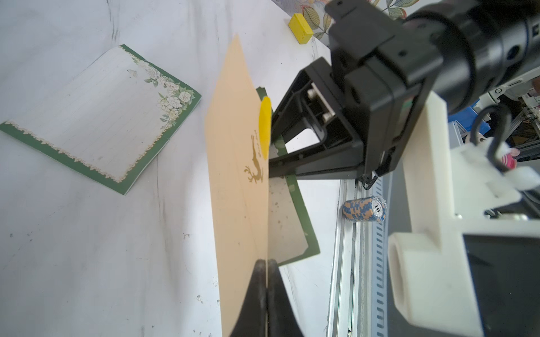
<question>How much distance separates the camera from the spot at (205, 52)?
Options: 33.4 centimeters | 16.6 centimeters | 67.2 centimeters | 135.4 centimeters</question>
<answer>33.4 centimeters</answer>
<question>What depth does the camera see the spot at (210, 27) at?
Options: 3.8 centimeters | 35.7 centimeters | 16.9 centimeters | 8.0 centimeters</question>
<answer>35.7 centimeters</answer>
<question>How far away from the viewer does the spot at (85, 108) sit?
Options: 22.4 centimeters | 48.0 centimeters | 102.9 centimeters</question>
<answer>22.4 centimeters</answer>
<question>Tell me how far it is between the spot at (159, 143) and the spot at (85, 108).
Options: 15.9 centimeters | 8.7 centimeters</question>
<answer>8.7 centimeters</answer>
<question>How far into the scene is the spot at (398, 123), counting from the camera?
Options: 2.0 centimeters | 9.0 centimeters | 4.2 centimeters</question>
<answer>9.0 centimeters</answer>
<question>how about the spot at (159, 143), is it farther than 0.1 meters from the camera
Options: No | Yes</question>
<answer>Yes</answer>
